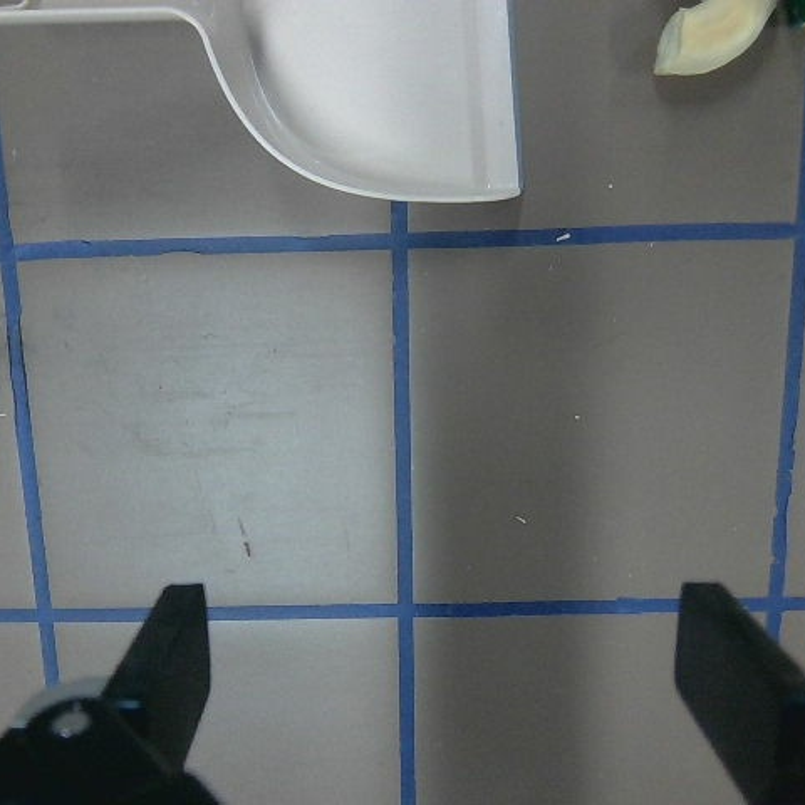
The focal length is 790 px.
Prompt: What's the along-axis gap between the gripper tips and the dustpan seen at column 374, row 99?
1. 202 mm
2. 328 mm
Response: 2.

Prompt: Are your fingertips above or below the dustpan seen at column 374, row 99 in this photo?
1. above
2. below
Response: 2.

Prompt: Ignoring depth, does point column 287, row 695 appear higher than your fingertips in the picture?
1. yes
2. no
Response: 2.

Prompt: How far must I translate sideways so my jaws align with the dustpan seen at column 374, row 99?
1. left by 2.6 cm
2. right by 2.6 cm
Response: 1.

